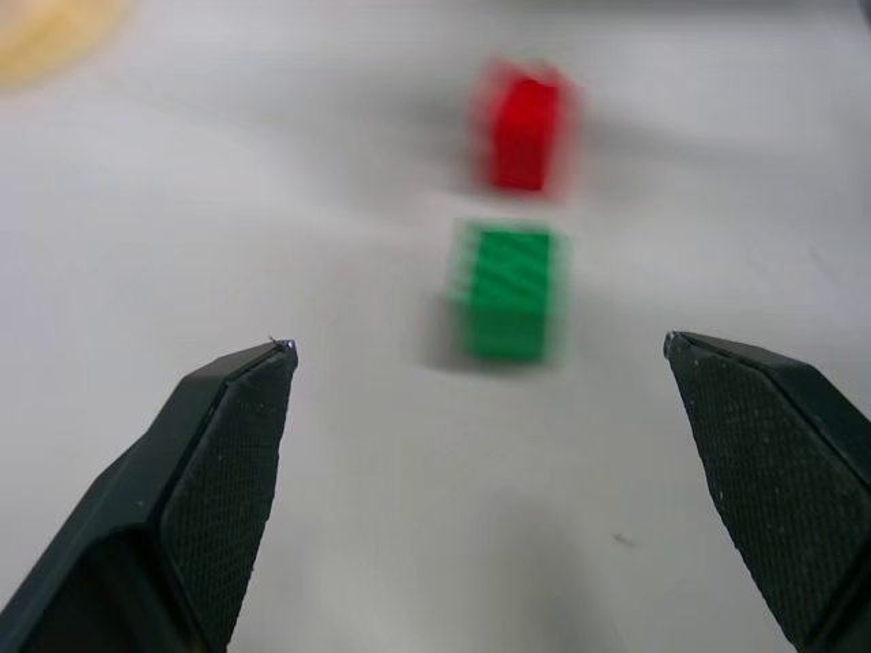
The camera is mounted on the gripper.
To pick up the green cube at (x=509, y=290), how wide is it across (cm)?
Approx. 3 cm.
checking depth order, the green cube at (x=509, y=290) or the red cube at (x=523, y=125) nearer the camera?
The green cube.
The green cube at (x=509, y=290) length (cm)?
Approx. 4 cm.
For the log: distance between the red cube at (x=523, y=125) and the green cube at (x=509, y=290) (cm)?
Approx. 7 cm.
